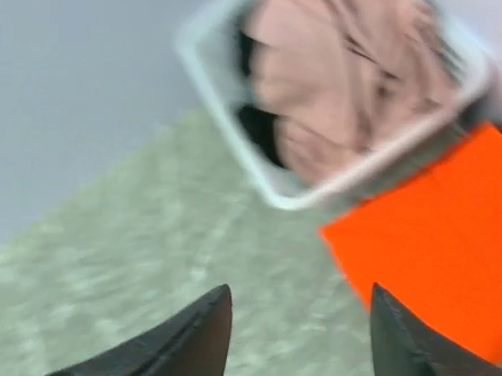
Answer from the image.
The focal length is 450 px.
The straight-line distance between the gripper tips and the orange cloth at 475,243 is 0.331 metres.
Relative to the end effector, the dusty pink garment at 347,67 falls on the right.
